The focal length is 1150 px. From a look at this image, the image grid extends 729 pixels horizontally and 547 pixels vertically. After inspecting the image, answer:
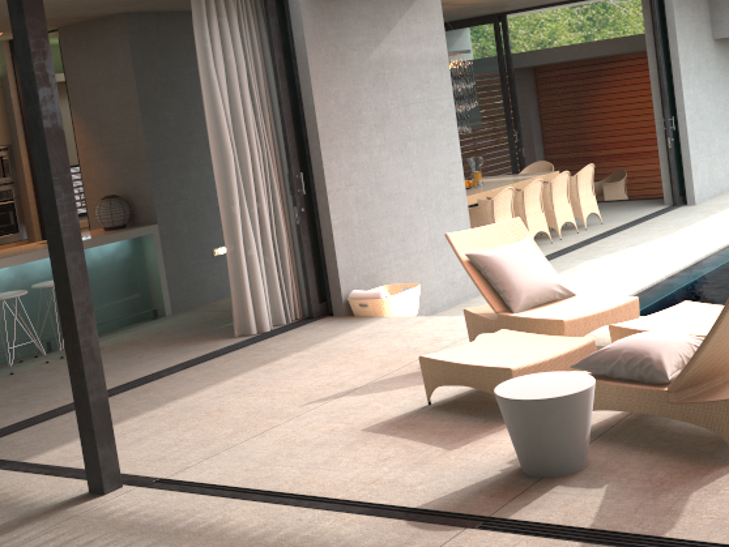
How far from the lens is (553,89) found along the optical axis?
22469mm

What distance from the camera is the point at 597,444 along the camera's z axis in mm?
5680

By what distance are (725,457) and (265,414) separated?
2.97 metres

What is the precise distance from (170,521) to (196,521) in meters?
0.14

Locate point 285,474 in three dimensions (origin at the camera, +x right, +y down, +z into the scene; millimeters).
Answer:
(-399, 1018, 5951)

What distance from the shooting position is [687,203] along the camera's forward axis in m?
16.6

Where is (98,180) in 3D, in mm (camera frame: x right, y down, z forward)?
(-2665, -936, 11663)

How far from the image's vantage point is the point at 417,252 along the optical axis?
11.0 meters

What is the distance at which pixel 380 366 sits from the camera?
8021 mm

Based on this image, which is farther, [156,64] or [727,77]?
[727,77]

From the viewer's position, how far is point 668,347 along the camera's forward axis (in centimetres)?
562

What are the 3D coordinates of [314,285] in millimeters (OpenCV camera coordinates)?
(-434, 99, 10076)

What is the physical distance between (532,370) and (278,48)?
4538mm

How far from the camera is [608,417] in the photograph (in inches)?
240

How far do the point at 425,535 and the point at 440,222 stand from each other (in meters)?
6.69

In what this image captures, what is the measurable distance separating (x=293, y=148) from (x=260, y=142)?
283mm

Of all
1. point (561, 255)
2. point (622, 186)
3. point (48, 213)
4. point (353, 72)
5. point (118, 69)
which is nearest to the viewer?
point (48, 213)

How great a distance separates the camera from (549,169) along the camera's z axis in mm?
17083

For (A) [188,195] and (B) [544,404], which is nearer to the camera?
(B) [544,404]

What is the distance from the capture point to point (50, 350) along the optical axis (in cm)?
1031

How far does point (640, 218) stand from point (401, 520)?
37.4ft

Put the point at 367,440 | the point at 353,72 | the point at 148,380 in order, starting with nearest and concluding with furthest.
the point at 367,440
the point at 148,380
the point at 353,72

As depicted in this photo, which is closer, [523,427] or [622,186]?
[523,427]
